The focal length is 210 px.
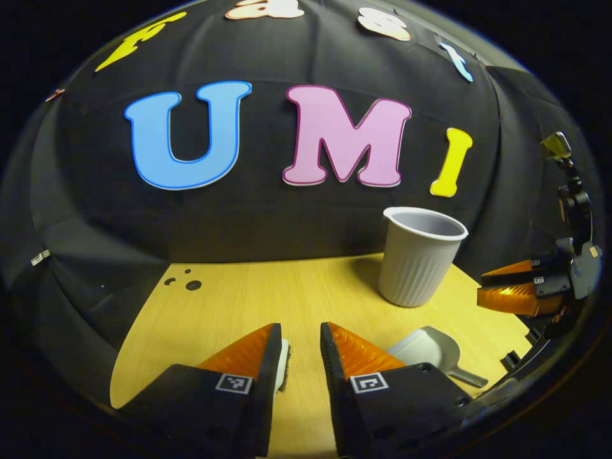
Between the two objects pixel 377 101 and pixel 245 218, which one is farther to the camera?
pixel 245 218

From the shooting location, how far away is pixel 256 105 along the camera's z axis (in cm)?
25.0

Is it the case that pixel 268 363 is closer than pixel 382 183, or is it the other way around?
pixel 268 363

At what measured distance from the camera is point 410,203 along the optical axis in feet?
1.284

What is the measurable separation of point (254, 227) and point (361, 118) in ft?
0.967

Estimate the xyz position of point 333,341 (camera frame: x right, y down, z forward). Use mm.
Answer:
(16, 71, 98)

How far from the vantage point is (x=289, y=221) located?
379mm

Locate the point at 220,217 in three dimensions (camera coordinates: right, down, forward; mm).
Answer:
(-157, -25, 350)

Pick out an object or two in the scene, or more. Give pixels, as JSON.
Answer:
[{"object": "dustpan", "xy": [430, 349]}, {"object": "ribbed grey-white garbage bin", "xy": [420, 258]}]

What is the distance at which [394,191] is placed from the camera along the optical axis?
14.67 inches

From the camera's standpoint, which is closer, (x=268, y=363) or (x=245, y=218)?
(x=268, y=363)

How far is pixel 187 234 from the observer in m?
0.358

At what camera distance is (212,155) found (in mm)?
275

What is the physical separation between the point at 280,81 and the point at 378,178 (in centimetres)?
25.5

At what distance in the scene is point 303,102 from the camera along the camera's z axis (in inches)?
10.10

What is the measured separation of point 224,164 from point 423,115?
37.8 centimetres

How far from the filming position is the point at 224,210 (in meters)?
0.344

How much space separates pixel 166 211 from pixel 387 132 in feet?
1.424
